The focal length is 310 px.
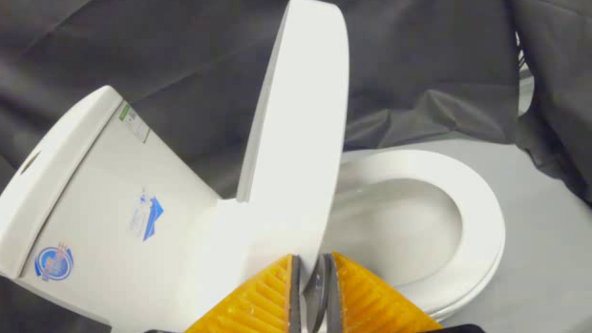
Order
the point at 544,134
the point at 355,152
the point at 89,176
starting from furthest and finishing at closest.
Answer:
the point at 355,152
the point at 544,134
the point at 89,176

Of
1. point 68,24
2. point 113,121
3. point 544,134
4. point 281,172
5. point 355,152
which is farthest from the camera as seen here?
point 355,152

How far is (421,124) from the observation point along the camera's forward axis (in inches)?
42.93

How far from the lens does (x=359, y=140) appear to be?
45.97 inches

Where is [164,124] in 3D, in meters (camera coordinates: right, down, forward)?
(-0.469, -0.161, 1.016)

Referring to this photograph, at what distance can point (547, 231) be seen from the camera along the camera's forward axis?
61.6 cm

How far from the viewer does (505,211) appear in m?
0.73

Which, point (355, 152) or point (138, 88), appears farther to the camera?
point (355, 152)

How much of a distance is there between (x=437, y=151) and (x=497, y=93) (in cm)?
33.9

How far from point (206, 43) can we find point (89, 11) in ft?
1.31

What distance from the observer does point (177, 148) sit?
1.11m

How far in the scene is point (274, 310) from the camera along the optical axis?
102mm

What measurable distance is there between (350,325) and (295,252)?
0.204ft

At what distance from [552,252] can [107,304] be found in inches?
37.20

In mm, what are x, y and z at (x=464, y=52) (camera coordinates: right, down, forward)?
(538, -404, 809)

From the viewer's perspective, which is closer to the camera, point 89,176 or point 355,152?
point 89,176

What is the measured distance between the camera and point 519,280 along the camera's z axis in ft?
1.86

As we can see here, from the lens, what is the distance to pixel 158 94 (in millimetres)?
918

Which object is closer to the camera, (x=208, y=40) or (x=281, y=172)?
(x=281, y=172)

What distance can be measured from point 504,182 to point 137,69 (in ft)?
3.99

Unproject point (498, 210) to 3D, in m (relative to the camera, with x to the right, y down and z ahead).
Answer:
(0.297, 0.084, 0.380)

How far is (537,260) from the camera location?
22.78 inches

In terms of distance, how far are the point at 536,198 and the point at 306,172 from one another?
90.7 centimetres
